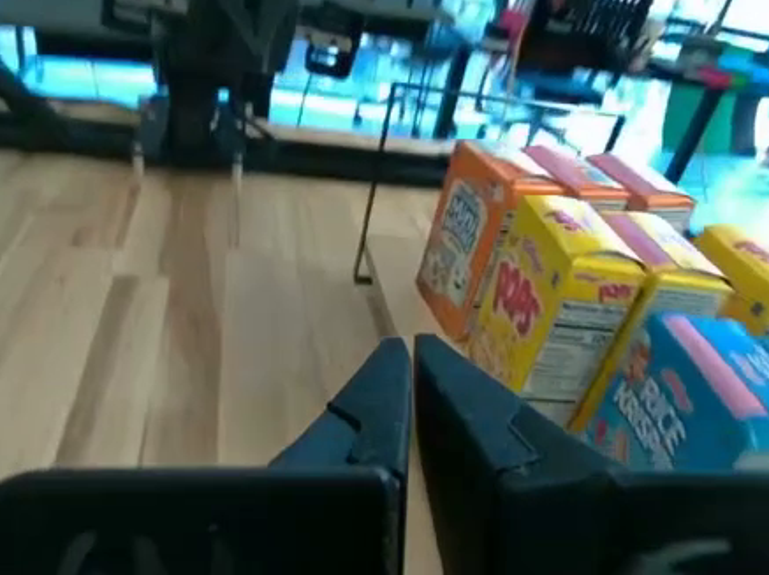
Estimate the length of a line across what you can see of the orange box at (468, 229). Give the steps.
Real span ≈ 12.8 cm
Edge pixels: (422, 296), (522, 151)
Span in pixels = sqrt((522 - 422)^2 + (296 - 151)^2) = 176 px
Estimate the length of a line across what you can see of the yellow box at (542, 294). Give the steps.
Real span ≈ 7.4 cm
Edge pixels: (494, 273), (616, 327)
Span in pixels = sqrt((616 - 494)^2 + (327 - 273)^2) = 133 px
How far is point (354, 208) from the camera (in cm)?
65.0
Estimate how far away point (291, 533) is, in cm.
3.6
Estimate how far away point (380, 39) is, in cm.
108.1
